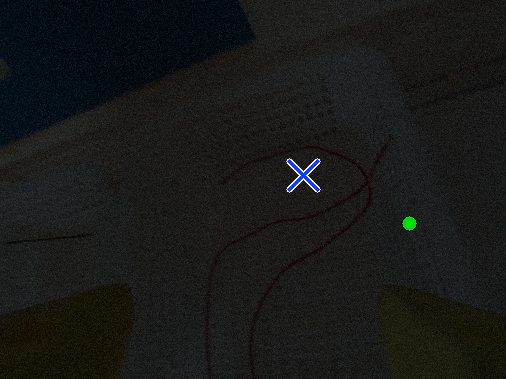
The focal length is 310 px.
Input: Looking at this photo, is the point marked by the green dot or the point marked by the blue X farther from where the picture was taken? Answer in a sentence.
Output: Looking at the point marked by the green dot and the point marked by the blue X, the one further back is the point marked by the blue X.
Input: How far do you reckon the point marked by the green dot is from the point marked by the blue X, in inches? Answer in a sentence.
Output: Measured in 3D, the distance from the point marked by the green dot to the point marked by the blue X is 5.4 inches.
